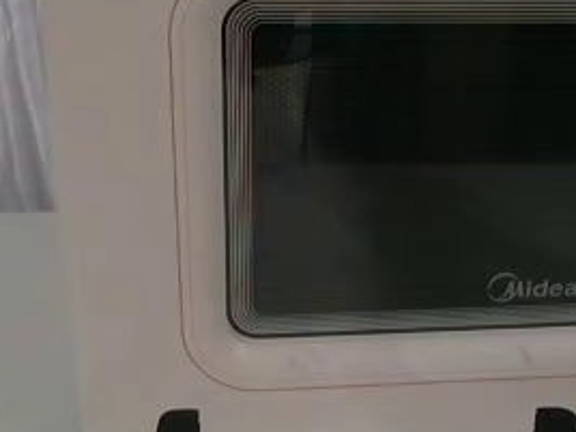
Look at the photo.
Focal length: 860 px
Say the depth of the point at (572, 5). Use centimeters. roughly 26 centimeters
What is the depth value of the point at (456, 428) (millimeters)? roughly 332 millimeters
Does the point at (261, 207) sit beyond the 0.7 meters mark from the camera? no
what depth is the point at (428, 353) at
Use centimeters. roughly 32 centimeters
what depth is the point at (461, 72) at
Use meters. roughly 0.27 meters
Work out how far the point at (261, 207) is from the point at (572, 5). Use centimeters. roughly 12 centimeters
